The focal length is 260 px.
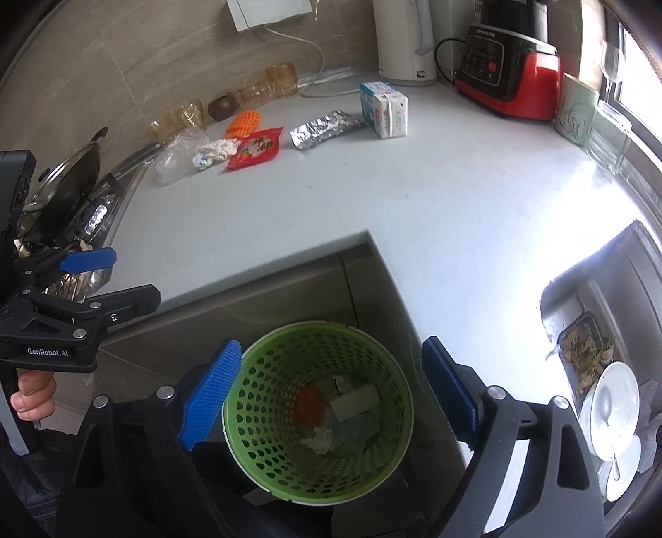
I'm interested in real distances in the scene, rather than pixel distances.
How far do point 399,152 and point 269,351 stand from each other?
1.129 ft

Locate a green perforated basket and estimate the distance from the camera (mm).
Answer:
(265, 434), 369 mm

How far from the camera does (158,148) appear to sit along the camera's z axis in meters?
0.557

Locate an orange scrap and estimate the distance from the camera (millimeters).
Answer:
(310, 404), 501 millimeters

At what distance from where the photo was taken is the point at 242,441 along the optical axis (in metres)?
0.300

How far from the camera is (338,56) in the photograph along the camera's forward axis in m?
0.514

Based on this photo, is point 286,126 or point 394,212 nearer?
point 394,212

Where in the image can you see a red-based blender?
[509, 66]

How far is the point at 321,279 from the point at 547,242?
262 mm

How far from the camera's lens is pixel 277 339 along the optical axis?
1.197 ft

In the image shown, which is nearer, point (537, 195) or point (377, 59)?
point (537, 195)

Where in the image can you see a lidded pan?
(70, 182)

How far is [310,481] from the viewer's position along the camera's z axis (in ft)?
0.956

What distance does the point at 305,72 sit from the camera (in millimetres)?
538

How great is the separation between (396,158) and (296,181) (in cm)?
13.1

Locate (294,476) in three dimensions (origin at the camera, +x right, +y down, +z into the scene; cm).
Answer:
(-5.6, 31.8, 30.1)

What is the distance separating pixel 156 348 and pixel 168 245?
17.7 cm

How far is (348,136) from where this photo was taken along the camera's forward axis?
0.347m

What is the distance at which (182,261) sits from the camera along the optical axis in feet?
0.871

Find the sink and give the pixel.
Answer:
(578, 298)

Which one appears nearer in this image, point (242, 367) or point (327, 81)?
point (242, 367)

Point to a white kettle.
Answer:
(403, 37)

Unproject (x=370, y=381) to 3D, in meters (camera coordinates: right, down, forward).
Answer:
(0.085, 0.233, 0.506)
